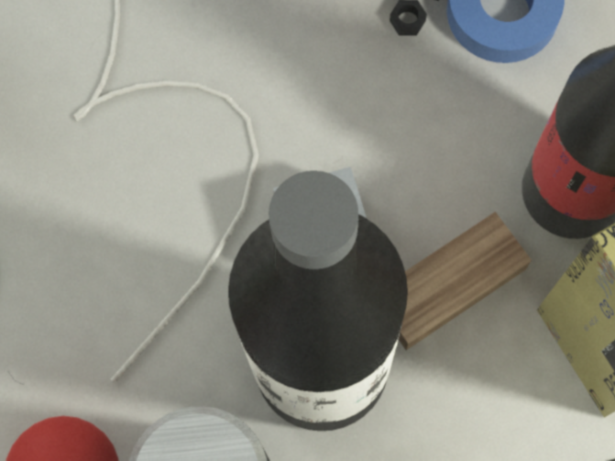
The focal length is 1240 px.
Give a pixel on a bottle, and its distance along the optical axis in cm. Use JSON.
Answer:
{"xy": [318, 303], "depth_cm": 47.2}

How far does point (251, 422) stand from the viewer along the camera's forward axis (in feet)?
2.280

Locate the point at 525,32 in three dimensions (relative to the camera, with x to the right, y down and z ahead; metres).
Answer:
(0.129, -0.117, 0.735)

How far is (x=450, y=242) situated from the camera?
69.7 cm

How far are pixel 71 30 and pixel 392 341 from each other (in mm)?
346

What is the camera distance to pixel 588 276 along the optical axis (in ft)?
1.933

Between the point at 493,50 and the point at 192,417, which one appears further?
the point at 493,50

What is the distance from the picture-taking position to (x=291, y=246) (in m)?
0.410

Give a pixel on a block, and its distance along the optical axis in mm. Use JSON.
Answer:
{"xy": [459, 277], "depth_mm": 692}

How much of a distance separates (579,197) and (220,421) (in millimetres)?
224

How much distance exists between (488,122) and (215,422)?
27.2cm

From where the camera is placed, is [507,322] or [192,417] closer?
[192,417]

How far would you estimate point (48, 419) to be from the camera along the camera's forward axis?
0.658 metres

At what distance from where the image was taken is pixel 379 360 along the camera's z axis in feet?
1.746

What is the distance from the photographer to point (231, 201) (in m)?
0.730

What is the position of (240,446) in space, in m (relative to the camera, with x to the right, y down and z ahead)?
(-0.031, 0.099, 0.570)

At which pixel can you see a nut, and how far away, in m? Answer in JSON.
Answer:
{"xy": [411, 8], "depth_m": 0.755}

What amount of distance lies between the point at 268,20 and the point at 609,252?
296 mm

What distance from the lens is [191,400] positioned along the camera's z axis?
0.699 metres
